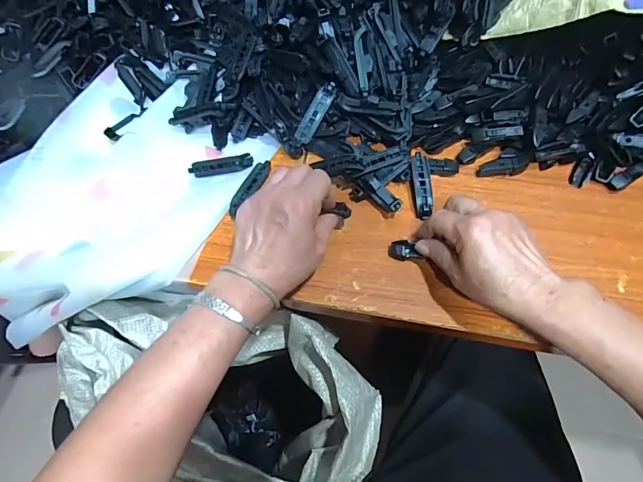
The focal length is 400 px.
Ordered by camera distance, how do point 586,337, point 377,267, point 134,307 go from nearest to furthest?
point 586,337 < point 377,267 < point 134,307

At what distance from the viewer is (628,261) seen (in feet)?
1.28

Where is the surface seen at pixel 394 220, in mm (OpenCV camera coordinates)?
(79, -22, 427)

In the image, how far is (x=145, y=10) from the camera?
53.9cm

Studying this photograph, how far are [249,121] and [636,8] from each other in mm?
404

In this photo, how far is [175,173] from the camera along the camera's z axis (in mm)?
459

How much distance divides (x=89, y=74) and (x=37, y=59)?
2.27 inches

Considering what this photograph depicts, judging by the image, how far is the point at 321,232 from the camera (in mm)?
372

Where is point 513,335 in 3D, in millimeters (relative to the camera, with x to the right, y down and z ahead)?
(178, 87, 366)

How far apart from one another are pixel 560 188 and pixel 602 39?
6.25 inches

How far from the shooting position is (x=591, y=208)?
1.383 ft

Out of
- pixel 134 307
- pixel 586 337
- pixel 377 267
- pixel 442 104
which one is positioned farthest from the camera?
pixel 134 307

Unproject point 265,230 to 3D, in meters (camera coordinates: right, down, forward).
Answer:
(-0.047, -0.009, 0.334)

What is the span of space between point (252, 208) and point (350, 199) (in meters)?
0.14

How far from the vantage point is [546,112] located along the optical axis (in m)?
0.43

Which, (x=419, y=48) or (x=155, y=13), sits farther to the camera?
(x=155, y=13)

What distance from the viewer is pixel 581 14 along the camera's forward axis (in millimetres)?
402

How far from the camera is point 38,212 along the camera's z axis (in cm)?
42.5

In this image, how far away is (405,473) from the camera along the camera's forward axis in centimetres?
41.2

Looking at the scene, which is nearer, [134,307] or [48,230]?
[48,230]

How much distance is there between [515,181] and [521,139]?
4.7 centimetres

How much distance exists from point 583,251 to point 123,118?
54.0 cm
